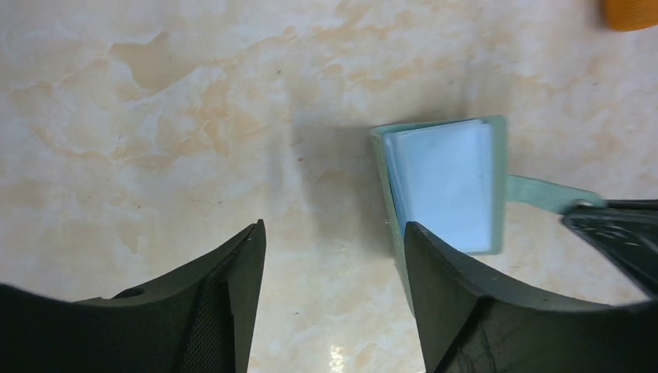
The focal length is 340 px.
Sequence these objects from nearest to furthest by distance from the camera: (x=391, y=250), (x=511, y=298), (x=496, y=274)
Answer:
(x=511, y=298)
(x=496, y=274)
(x=391, y=250)

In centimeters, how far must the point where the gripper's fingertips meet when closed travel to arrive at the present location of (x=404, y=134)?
7.7

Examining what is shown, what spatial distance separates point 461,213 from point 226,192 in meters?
0.15

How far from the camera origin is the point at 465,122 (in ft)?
0.68

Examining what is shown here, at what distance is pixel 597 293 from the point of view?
362mm

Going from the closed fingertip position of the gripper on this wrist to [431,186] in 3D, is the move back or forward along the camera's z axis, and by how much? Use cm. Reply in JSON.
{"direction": "forward", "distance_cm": 6.1}

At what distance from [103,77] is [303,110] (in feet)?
0.36

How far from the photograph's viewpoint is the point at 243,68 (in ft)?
0.66

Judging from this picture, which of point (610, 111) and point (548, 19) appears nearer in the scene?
point (548, 19)

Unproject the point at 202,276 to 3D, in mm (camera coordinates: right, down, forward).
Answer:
(-34, 23, 86)

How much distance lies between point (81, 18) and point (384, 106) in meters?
0.18

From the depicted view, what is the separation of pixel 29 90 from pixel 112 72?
0.04m

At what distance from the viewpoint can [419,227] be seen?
0.446ft

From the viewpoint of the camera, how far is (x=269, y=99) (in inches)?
8.19

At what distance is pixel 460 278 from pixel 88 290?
210 millimetres

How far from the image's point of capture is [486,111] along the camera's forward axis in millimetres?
265

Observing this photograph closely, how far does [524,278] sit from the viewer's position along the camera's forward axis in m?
0.32

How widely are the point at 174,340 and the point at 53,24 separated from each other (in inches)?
7.31

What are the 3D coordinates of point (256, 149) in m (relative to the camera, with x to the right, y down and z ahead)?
(-0.049, -0.023, 0.211)

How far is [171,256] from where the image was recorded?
8.10 inches

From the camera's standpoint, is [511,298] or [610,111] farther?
[610,111]

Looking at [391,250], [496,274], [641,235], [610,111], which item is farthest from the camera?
[610,111]

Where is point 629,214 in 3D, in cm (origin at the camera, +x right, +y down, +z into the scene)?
(16.8, 1.6, 18.9)

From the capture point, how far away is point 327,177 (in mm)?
231

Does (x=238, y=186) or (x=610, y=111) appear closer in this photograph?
(x=238, y=186)

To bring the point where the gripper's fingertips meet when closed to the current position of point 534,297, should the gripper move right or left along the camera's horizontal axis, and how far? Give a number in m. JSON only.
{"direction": "right", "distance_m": 0.041}

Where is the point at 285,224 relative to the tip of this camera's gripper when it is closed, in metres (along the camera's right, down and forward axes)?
(-0.033, 0.007, 0.078)
